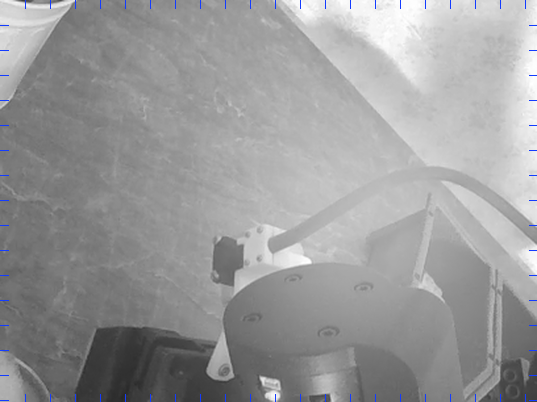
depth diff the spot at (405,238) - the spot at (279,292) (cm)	33.8
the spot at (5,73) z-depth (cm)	29.5
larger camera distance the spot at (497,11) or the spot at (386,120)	spot at (386,120)
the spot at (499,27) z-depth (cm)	62.3
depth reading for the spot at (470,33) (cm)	63.7
